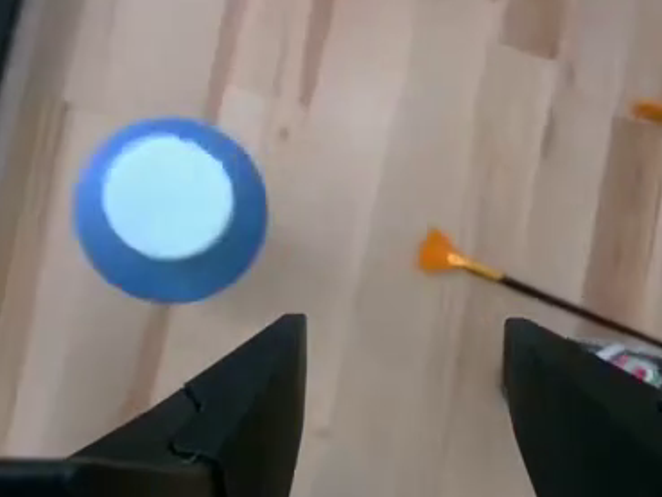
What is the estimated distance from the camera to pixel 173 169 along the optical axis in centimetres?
12.5

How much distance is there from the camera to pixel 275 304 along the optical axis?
0.292 metres

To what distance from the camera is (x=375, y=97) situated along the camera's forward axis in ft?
1.009

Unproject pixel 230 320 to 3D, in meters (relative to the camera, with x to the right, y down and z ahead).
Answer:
(-0.049, 0.035, 0.287)

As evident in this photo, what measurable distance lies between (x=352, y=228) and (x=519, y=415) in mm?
211

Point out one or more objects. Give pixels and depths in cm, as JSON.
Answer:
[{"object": "white cap", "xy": [167, 210], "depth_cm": 12.5}, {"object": "orange fan brush", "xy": [442, 255], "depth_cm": 31.2}]

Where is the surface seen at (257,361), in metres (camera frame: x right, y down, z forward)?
(-0.011, 0.016, 0.085)

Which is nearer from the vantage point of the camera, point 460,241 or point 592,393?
point 592,393

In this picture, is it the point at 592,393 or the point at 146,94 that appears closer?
the point at 592,393

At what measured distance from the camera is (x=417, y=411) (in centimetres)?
30.7

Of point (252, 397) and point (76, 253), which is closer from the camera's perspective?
point (252, 397)

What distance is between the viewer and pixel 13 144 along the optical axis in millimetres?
267

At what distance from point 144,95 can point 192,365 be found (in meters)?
0.131

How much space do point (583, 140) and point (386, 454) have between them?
21.2cm

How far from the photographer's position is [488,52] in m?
0.324

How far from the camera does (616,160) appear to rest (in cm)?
34.0

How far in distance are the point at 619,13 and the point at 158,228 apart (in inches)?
13.19

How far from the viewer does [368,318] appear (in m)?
0.303
